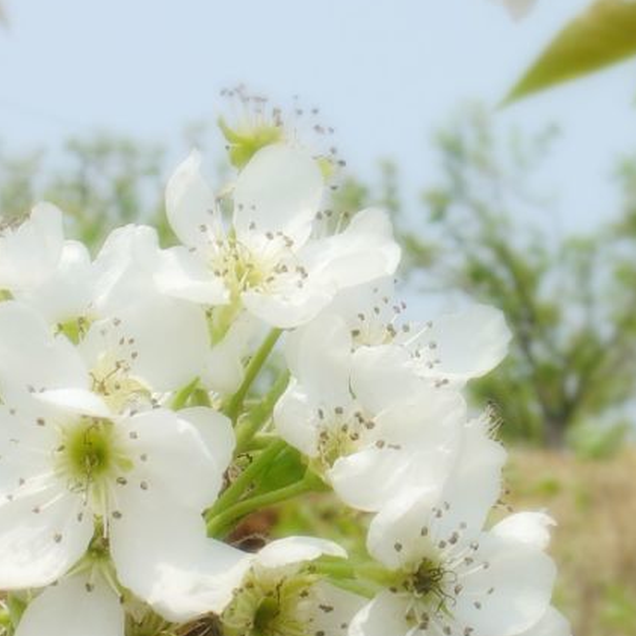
Please report the distance between the lens and point column 163, row 429. (in centimetres) Digits only.
Answer: 22.1
At what distance from the camera does the slender stem at column 260, row 503 appear in centimetres? Digits only.
Answer: 23.2
Tell me the distance between point column 163, row 429 and the clump of white flowers at column 159, row 478. (in centimetres) Digits only.
Answer: 0.6
I'm wondering how far the slender stem at column 260, row 503 is from the white pear blossom at column 458, row 598. (in centimetres) Digits only.
Answer: 2.5
Calculate the distance from point column 38, row 553 to point column 159, row 354. (in centimetres) Digits only.
Answer: 2.7
Depth to the white pear blossom at column 458, row 598, please. (in centimetres) Digits only.
Answer: 23.1
